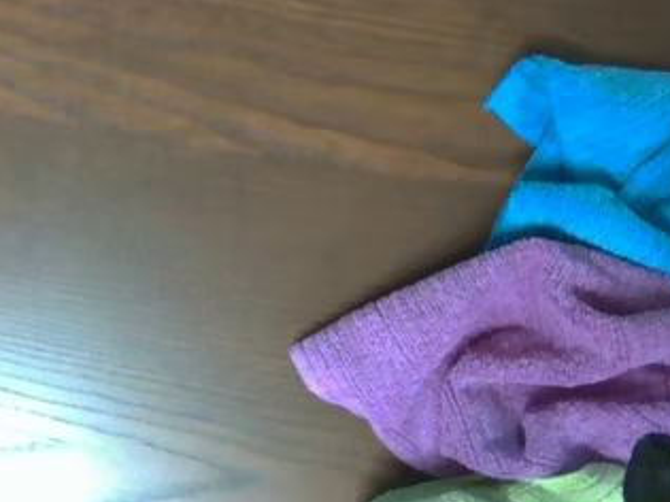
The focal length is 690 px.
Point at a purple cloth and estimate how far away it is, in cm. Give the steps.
Position in the image: (545, 354)
Endpoints: (556, 243), (556, 473)
Apparent size = 473 - 243 = 230 px
Physical size ≈ 11.3 cm
Distance from the camera = focal length × physical size / apparent size = 690 × 11.3 / 230 = 33.9 cm
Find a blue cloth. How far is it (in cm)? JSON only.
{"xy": [658, 175], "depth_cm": 36.8}
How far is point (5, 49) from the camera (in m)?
0.384
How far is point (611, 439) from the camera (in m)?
0.341
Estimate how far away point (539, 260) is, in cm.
33.8
